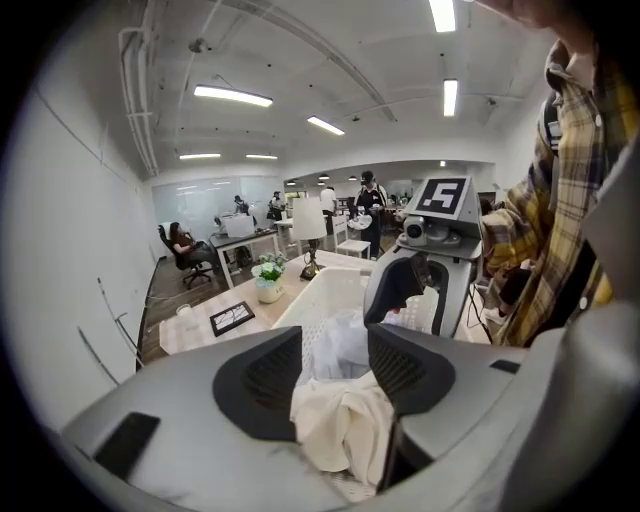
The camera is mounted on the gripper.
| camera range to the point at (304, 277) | 69.5 centimeters |
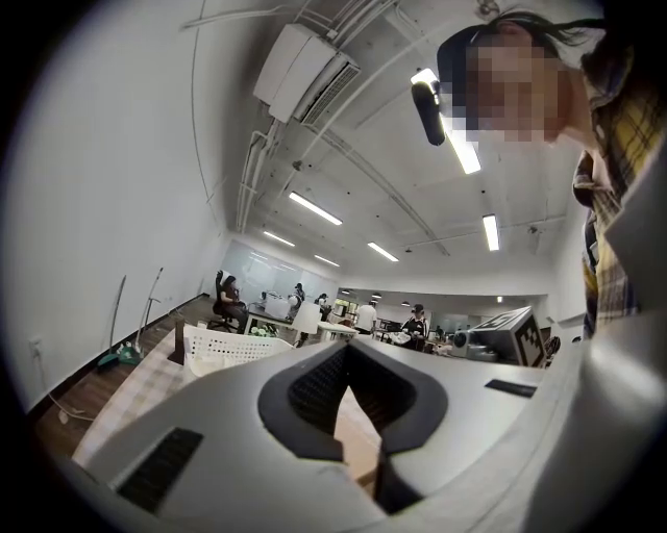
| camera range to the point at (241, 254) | 523.3 centimeters |
